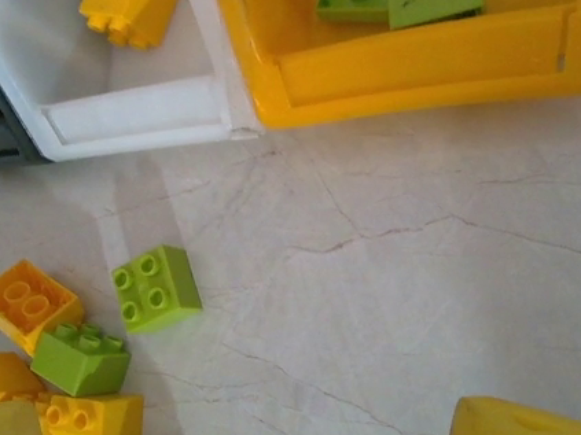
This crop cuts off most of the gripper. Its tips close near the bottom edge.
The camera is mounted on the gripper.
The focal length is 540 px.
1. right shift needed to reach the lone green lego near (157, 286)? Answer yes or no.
No
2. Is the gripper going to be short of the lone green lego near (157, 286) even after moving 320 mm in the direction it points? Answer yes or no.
No
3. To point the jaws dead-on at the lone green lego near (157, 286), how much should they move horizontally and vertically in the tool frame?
37 mm left, then 59 mm down
